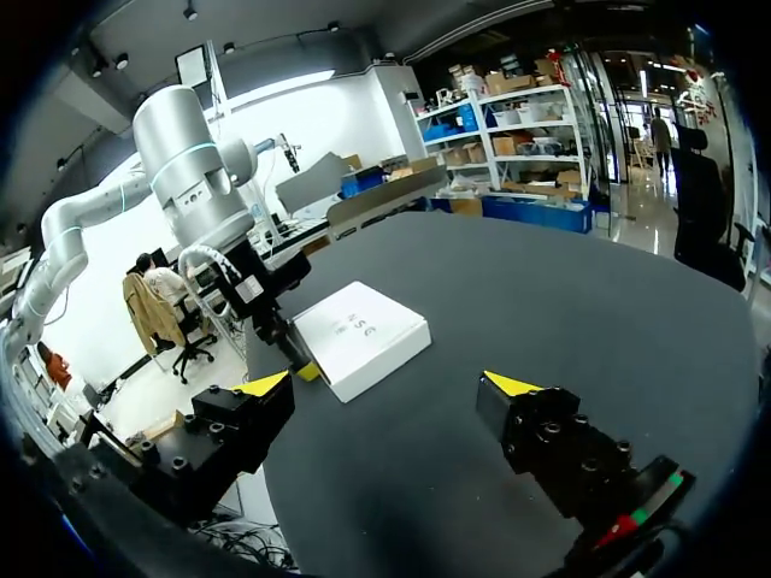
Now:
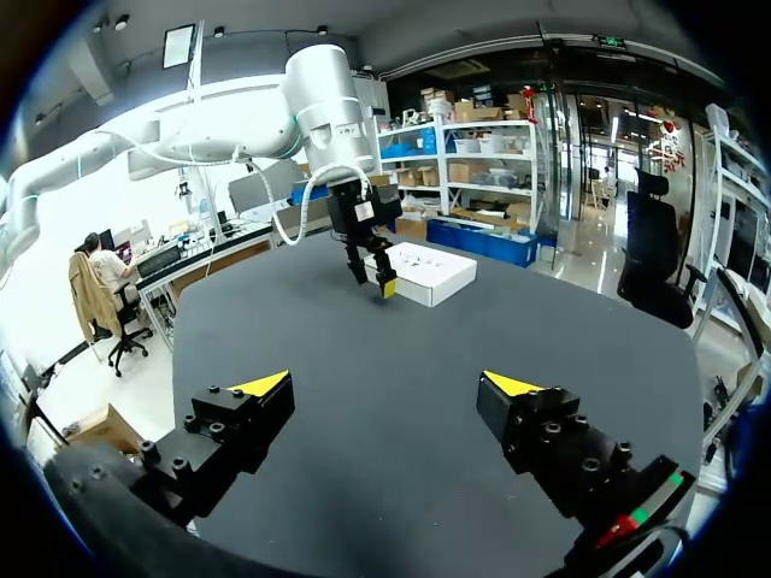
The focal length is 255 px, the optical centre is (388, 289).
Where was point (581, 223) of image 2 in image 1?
[630, 185]
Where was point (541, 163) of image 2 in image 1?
[582, 126]
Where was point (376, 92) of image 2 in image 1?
[404, 77]
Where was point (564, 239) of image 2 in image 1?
[616, 203]
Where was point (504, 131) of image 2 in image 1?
[539, 99]
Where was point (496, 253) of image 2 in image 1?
[554, 223]
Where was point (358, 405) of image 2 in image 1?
[450, 384]
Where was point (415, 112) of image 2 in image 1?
[447, 91]
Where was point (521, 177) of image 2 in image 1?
[565, 143]
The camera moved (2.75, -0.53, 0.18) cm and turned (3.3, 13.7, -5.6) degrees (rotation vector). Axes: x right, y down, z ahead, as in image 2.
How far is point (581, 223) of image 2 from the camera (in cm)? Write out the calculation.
In image 1: (630, 185)
Lens distortion: too large to triangulate
Depth by eye: about 345.1 cm
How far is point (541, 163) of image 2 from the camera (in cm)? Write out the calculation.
In image 1: (582, 126)
Lens distortion: too large to triangulate
Depth by eye: about 197.5 cm
